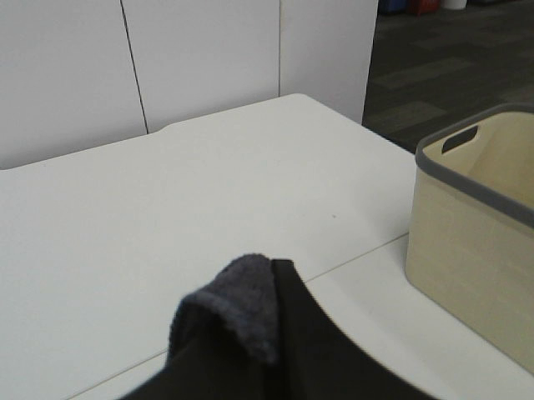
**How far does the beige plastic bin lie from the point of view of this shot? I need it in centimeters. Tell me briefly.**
The depth is 47.0 centimeters.

